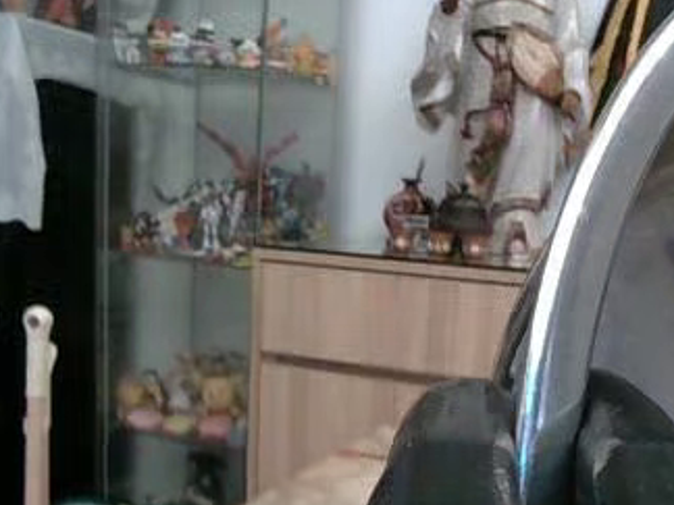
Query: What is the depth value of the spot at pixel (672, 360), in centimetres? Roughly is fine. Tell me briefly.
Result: The range from the camera to the spot at pixel (672, 360) is 14 centimetres.
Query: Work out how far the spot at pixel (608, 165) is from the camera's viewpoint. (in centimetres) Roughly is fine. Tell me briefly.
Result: The spot at pixel (608, 165) has a depth from the camera of 8 centimetres.
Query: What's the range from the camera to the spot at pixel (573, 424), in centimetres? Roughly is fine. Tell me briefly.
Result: From where the picture was taken, the spot at pixel (573, 424) is about 8 centimetres away.
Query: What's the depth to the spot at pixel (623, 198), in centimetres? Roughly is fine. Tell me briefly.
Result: From the viewpoint of this photo, the spot at pixel (623, 198) is 8 centimetres away.
